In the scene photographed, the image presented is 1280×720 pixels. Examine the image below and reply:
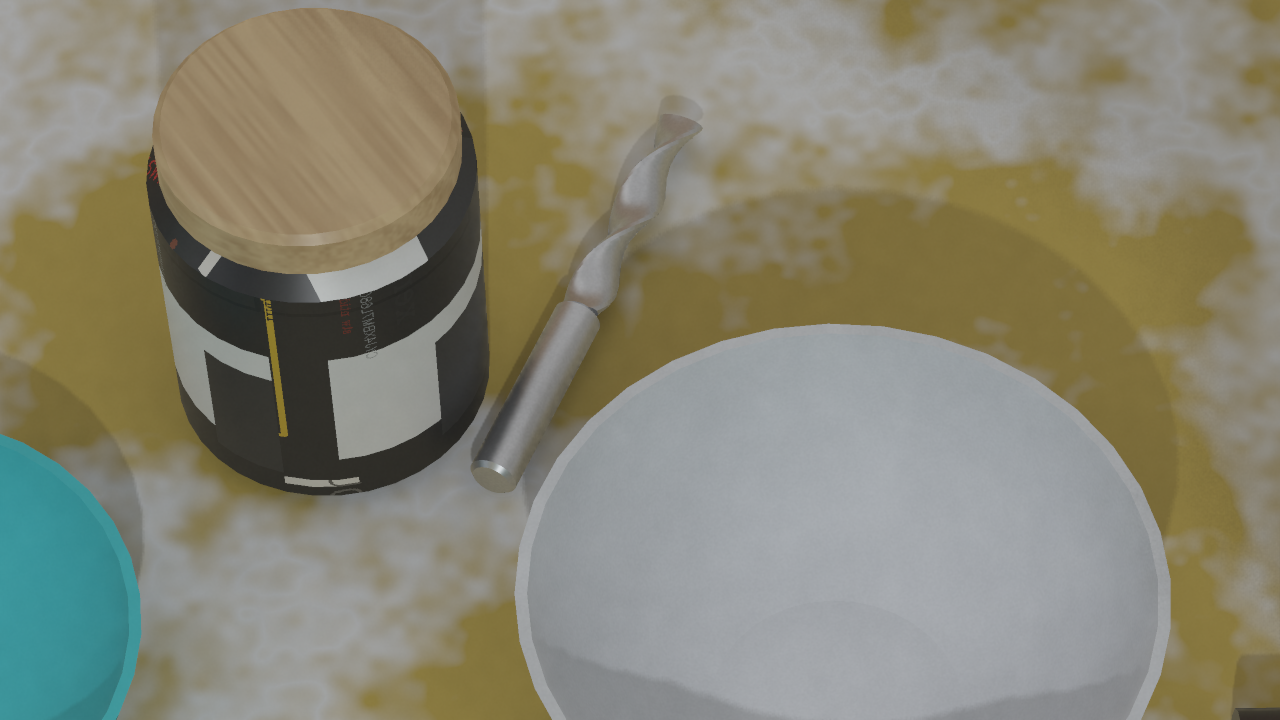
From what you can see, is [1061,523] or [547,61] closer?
[1061,523]

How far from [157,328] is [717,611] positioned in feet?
0.576

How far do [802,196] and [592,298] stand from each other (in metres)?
0.071

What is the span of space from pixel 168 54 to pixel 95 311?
0.090 meters

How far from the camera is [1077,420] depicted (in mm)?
1076

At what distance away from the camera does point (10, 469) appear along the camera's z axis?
1107 mm

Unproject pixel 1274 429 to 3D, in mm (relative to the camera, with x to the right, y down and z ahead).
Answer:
(165, 18, 1145)

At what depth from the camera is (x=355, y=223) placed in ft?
3.448

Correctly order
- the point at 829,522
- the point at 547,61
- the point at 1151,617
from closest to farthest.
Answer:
the point at 1151,617
the point at 829,522
the point at 547,61

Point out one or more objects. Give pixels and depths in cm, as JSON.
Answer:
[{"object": "jar", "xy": [320, 251], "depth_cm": 105.2}]

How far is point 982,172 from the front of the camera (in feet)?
3.926

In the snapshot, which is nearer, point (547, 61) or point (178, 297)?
point (178, 297)

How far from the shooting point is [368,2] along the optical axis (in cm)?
123.5

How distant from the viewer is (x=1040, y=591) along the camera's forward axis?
3.586 feet

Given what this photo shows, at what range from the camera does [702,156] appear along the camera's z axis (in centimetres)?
120.1

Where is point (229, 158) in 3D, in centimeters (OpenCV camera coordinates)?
(-9.9, -4.9, 106.3)

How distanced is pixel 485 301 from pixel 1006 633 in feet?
0.523

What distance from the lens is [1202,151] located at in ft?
3.937
